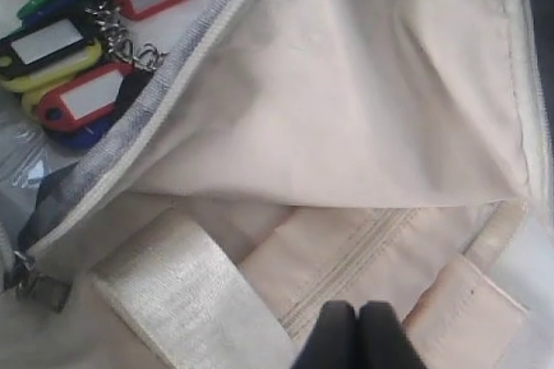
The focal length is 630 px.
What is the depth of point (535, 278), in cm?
38.5
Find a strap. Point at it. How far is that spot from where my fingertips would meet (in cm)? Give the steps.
Where the fingertips would meet: at (357, 347), depth ~ 12.0 cm
Strap: at (170, 284), depth ~ 22.4 cm
Ahead = object depth - fingertip depth = 22.4 - 12.0 = 10.4 cm
Right of the fingertips ~ -6.5 cm
Down from the fingertips ~ 0.5 cm
Distance = sqrt(ahead**2 + right**2 + down**2) = sqrt(10.4**2 + (-6.5)**2 + 0.5**2) = 12.3 cm
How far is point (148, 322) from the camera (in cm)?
21.8
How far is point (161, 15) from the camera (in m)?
0.33
